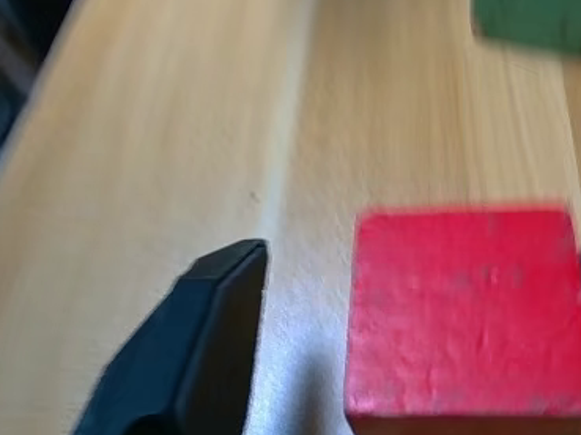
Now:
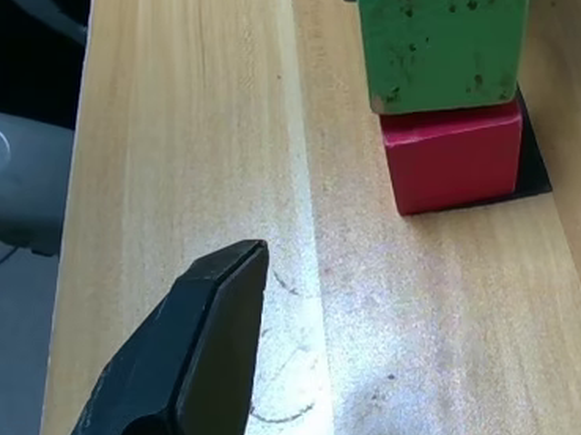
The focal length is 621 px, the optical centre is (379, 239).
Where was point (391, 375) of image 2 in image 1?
out of view
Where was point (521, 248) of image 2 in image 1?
out of view
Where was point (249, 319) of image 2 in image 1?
on the gripper
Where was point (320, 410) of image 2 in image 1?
out of view
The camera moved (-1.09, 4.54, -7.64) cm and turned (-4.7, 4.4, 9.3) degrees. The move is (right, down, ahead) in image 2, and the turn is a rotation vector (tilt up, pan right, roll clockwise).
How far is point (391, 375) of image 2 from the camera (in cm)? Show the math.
Same point in image 1: out of view, so can't triangulate
Depth ≈ 18.0 cm
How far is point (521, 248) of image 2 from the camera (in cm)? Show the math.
Same point in image 1: out of view, so can't triangulate
Depth ≈ 19.4 cm
